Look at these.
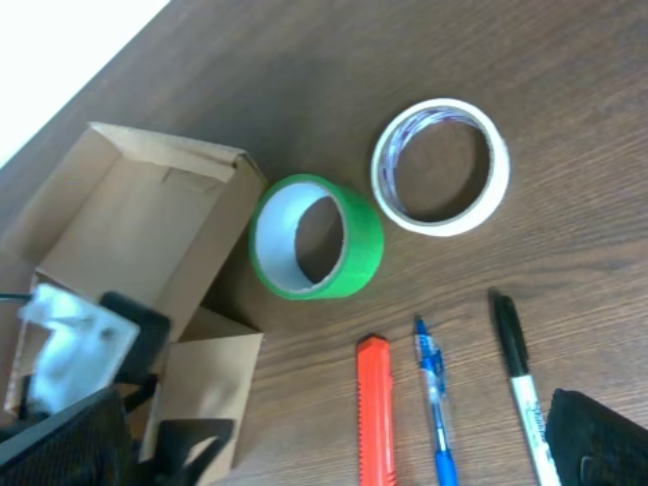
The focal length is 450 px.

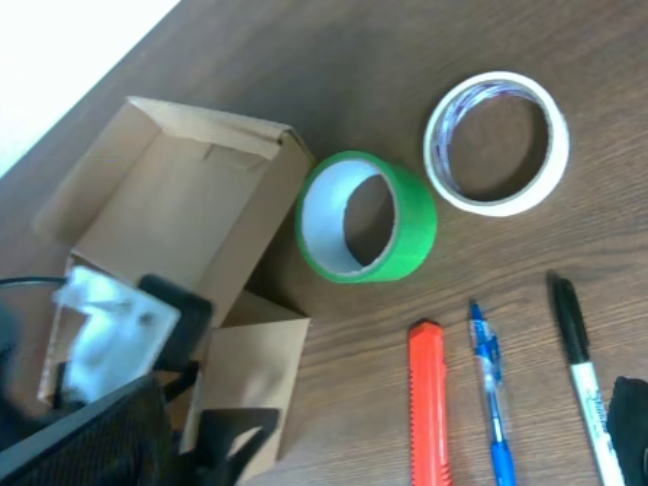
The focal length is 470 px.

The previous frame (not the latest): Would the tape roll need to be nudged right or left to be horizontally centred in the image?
left
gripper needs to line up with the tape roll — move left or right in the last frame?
right
